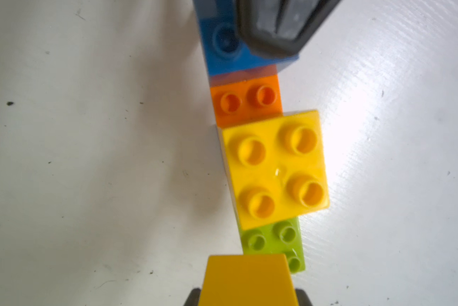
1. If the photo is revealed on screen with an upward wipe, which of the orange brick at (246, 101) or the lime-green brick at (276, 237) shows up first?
The lime-green brick
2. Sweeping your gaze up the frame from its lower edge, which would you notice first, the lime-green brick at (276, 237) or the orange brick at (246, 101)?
The lime-green brick
